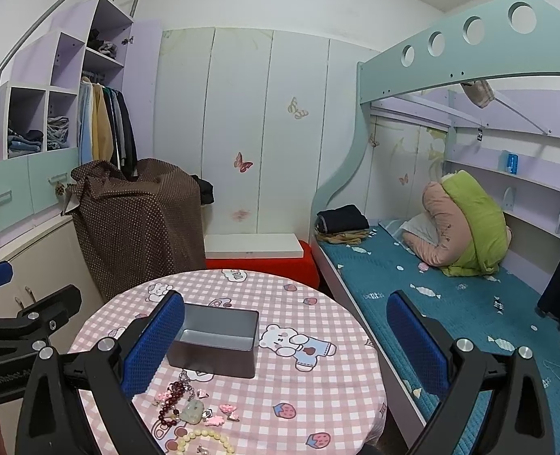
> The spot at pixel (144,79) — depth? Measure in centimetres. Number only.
123.5
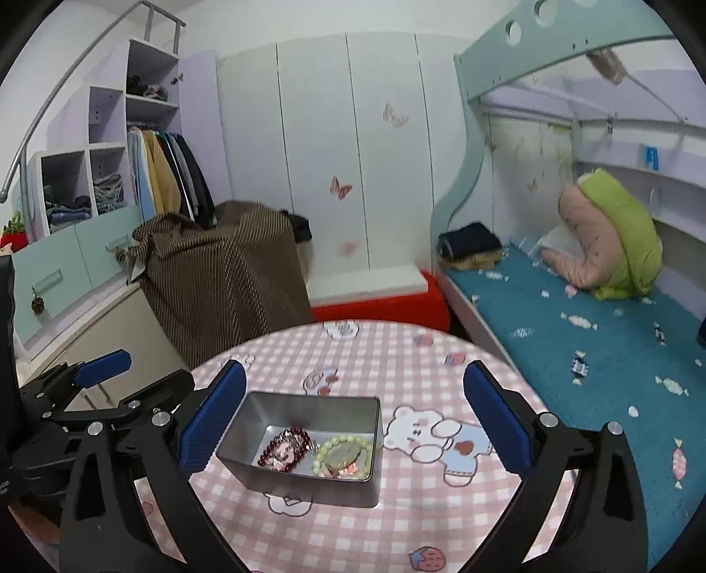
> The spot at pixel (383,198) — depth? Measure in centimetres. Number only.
143.9
